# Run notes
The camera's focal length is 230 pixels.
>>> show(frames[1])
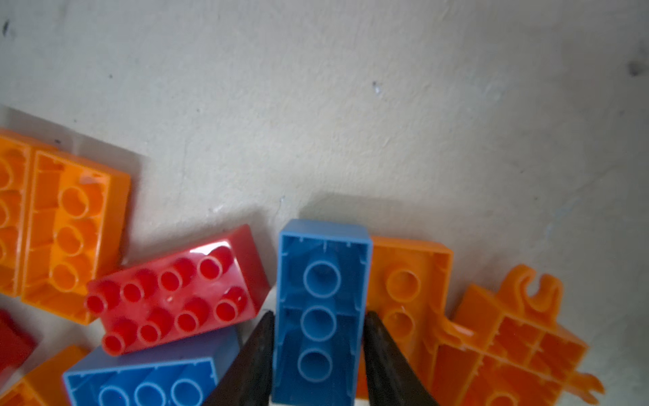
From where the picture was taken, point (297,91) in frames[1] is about 9.4cm away.
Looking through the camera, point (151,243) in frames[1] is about 10.8cm away.
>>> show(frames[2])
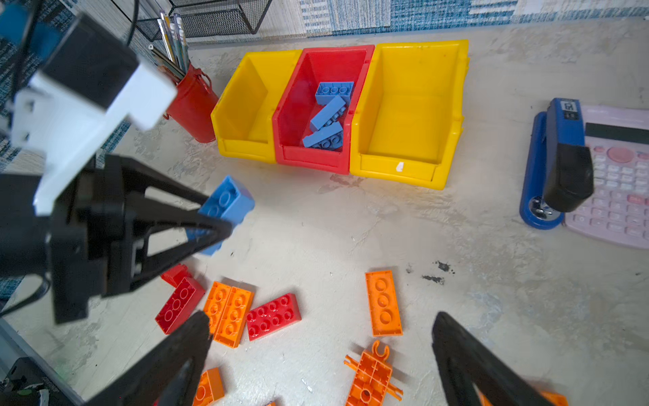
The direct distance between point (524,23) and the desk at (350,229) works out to 45.9cm.
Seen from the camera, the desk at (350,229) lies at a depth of 31.8cm.
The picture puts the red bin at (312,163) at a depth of 33.6cm.
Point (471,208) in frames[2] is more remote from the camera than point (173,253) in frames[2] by 10.5cm.
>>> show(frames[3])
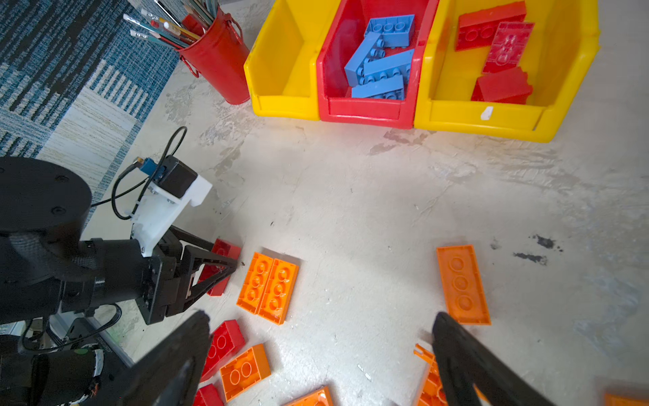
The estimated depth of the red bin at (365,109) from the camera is 27.7cm.
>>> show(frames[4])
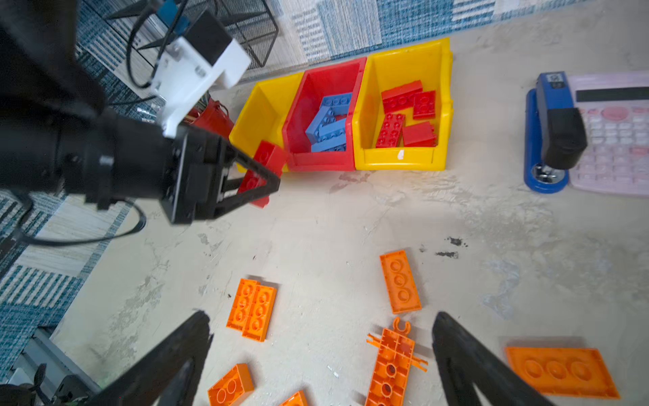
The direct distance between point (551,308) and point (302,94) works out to 42.0cm.
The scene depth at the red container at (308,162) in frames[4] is 38.0cm.
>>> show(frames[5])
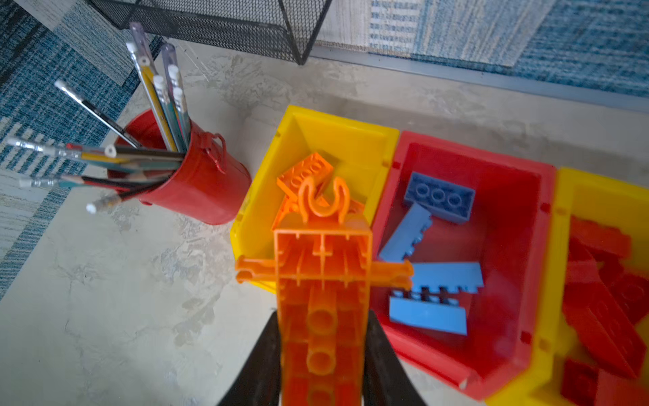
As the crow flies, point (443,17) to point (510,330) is 32.5cm.
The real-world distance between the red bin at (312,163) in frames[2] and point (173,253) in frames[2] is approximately 20.8cm.
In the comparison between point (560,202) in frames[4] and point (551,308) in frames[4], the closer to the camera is point (551,308) in frames[4].
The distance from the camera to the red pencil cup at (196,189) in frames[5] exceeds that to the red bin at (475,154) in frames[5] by 4.0cm.
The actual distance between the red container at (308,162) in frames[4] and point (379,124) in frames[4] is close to 14.3cm.
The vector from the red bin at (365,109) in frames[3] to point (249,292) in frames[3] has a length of 25.7cm.
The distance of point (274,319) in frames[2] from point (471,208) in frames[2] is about 27.6cm.
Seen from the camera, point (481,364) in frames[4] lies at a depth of 6.8cm.
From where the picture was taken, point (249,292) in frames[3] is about 28.7cm away.
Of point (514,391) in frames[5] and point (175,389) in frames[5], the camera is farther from point (175,389) in frames[5].
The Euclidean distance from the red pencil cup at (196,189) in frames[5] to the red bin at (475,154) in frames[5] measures 25.9cm.
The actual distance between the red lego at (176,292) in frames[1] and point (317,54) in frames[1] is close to 10.2cm.
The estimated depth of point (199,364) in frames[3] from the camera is 8.8cm.
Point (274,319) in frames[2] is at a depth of 28.0cm.
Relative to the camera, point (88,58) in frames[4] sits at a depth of 56.8cm.
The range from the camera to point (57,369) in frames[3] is 30.1cm.
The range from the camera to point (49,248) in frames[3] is 15.1cm.
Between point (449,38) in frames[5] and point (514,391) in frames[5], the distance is 35.8cm.
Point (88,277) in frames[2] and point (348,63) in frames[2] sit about 38.2cm from each other.
